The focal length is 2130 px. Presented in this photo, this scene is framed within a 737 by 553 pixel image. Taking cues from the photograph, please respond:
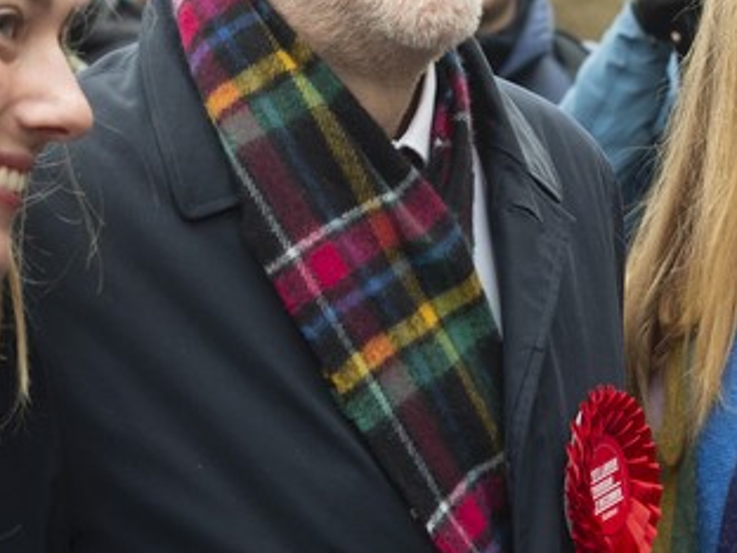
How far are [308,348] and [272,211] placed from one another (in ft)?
0.52

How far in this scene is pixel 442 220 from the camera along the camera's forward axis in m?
2.46

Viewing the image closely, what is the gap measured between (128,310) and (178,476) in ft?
0.63

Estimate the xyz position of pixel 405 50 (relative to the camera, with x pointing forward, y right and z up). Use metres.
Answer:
(2.49, 0.04, 0.27)

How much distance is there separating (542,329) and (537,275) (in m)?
0.08

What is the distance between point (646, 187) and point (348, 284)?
1725mm

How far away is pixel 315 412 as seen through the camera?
7.62 ft

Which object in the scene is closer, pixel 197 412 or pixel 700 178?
pixel 197 412

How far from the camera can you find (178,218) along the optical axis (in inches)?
93.6

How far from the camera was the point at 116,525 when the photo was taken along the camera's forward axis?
227 cm

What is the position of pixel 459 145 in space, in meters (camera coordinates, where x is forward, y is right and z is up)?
(2.60, 0.11, 0.16)

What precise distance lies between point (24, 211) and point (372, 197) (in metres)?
0.39

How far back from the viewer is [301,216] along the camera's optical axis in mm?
2385

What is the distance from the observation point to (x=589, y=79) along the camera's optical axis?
4.05 metres

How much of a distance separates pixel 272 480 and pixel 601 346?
494mm

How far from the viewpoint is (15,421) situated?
2.27m

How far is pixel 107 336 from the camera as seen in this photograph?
2314 millimetres

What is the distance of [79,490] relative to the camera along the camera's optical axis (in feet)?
7.47

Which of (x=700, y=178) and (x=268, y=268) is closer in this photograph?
(x=268, y=268)

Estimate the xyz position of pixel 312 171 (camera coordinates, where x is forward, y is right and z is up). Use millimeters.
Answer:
(2412, -63, 119)
